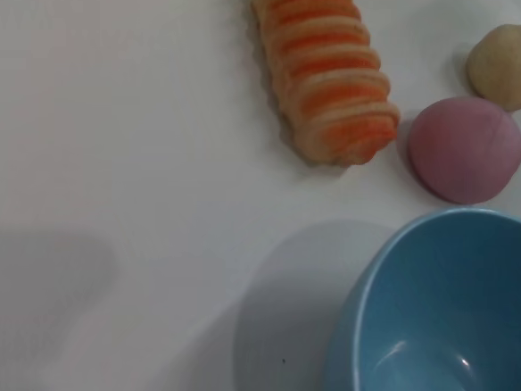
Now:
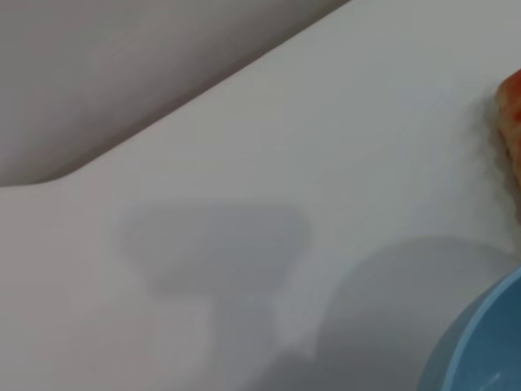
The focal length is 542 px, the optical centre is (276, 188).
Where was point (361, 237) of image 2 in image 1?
[95, 75]
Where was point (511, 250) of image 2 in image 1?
[253, 110]
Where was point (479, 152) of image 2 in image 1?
[231, 22]
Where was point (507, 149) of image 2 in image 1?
[257, 22]
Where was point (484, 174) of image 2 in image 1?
[234, 42]
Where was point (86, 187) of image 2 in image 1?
out of view
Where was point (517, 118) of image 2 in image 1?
out of view
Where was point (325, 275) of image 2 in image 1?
[44, 106]
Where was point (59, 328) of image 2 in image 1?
out of view
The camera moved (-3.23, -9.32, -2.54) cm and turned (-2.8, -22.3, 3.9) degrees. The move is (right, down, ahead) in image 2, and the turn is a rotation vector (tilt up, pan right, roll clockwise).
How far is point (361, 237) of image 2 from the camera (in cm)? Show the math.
Same point in image 1: (95, 75)
Lens distortion: small
With the camera's turn undone = (95, 75) rotated by (2.8, 22.3, -3.9) degrees = (304, 59)
Parallax in y = 59 − 237 = -178 px
Pixels from centre = 59 − 188 = -129 px
Depth = (focal length × move down − pixels from centre × move ahead) ÷ parallax = (542 × (-9.32) − (-129) × (-2.54)) ÷ (-178) = (-5051.44 − 327.66) ÷ (-178) = -5379.1 ÷ (-178) = 30.2 cm
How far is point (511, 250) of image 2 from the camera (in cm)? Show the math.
Same point in image 1: (253, 110)
Lens distortion: small
With the camera's turn undone = (253, 110) rotated by (2.8, 22.3, -3.9) degrees = (466, 71)
Parallax in y = 71 − 250 = -179 px
Pixels from centre = 71 − 188 = -117 px
Depth = (focal length × move down − pixels from centre × move ahead) ÷ parallax = (542 × (-9.32) − (-117) × (-2.54)) ÷ (-179) = (-5051.44 − 297.18) ÷ (-179) = -5348.62 ÷ (-179) = 29.9 cm
